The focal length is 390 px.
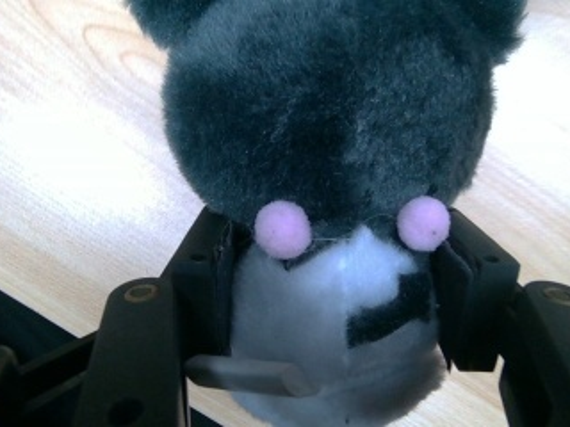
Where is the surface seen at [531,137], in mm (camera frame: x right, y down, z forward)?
(120, -37, 184)

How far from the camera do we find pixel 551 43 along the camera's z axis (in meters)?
0.178

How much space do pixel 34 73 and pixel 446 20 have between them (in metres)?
0.199

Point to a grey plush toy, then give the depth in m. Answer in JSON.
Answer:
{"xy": [319, 107], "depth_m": 0.066}

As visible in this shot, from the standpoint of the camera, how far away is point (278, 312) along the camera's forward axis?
7.6 centimetres

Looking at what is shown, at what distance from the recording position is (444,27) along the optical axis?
65 mm

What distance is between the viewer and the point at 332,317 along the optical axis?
71 mm

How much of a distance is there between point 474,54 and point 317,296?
5.2cm

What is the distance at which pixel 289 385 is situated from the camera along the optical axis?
68 mm

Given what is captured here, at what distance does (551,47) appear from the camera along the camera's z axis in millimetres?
178

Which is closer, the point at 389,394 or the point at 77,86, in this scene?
the point at 389,394

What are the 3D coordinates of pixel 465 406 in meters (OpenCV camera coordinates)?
(0.097, 0.104, 0.204)

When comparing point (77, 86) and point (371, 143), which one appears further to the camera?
point (77, 86)

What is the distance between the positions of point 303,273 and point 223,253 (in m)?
0.018

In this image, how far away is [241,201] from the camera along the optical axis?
0.074m

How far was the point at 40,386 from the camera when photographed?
0.063m

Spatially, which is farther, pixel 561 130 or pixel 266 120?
pixel 561 130

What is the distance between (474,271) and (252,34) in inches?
2.28
